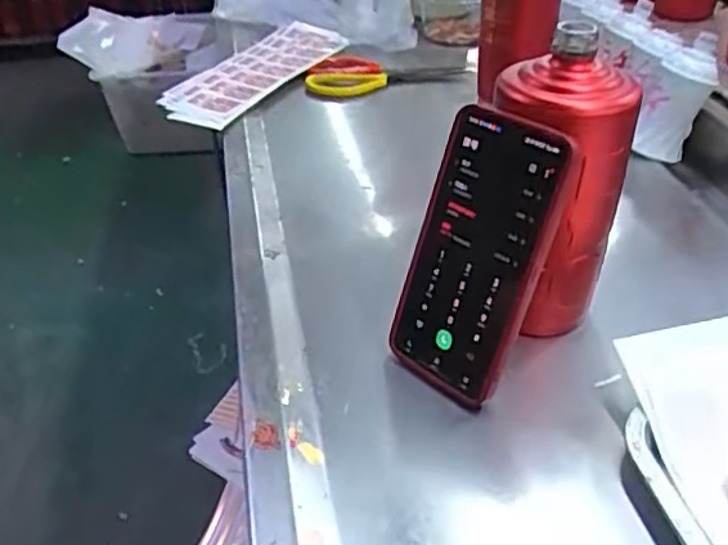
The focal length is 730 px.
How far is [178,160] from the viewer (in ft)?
6.81

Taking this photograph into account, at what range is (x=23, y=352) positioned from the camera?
1.63m

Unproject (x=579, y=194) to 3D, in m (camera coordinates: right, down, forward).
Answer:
(0.124, -0.045, 0.419)

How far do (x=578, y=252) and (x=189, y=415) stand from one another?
118.5cm

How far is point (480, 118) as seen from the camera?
429 mm

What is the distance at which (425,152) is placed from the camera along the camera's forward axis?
1.12m

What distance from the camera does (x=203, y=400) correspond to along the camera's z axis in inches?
59.30

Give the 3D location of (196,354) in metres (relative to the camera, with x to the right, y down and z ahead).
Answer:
(-0.361, 0.176, 1.575)

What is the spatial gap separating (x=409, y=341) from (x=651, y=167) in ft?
1.34

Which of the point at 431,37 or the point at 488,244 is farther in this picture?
the point at 431,37

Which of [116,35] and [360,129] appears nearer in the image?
[360,129]

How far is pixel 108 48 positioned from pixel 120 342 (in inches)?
42.56

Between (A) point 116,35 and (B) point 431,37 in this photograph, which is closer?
(B) point 431,37

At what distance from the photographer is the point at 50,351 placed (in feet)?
5.37

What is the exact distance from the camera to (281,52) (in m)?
1.01

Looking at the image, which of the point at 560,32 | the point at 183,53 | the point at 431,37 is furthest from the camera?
the point at 183,53

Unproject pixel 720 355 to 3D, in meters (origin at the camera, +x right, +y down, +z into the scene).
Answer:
(0.215, 0.050, 0.441)

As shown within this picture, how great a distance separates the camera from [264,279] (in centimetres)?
56.7

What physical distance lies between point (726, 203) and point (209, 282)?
120.2 cm

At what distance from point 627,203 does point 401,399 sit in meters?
0.39

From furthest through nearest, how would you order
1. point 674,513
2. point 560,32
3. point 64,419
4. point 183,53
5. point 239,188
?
point 183,53
point 64,419
point 239,188
point 560,32
point 674,513

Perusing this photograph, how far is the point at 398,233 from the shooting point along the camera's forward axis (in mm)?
1365

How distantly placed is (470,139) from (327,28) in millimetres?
715
